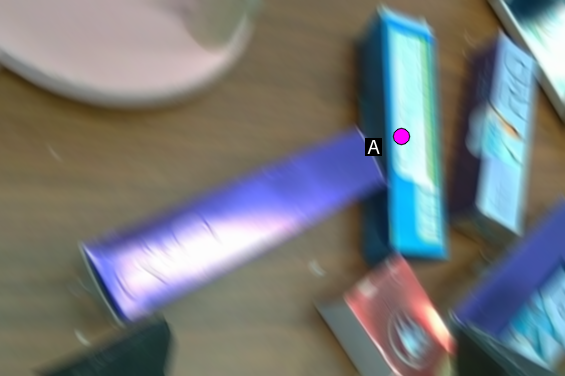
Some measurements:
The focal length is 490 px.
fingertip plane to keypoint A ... 22 cm
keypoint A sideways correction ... 6 cm right
